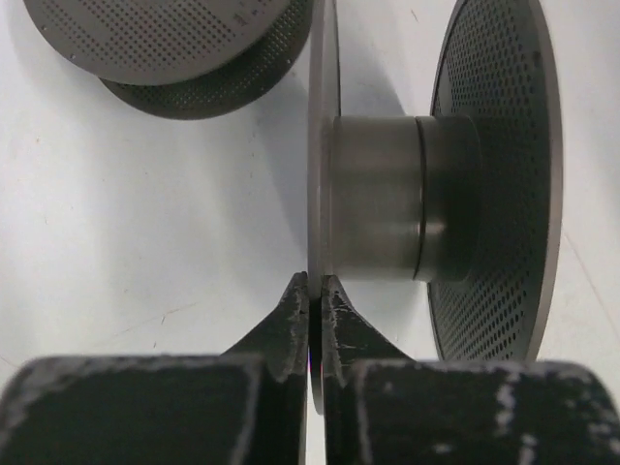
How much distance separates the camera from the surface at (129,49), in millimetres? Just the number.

271

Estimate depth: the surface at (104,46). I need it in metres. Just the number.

0.274

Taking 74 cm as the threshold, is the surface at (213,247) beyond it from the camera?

No

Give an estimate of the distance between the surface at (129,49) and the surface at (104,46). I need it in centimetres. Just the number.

1.8

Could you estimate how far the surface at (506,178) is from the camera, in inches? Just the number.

5.8

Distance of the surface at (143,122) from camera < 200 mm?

No

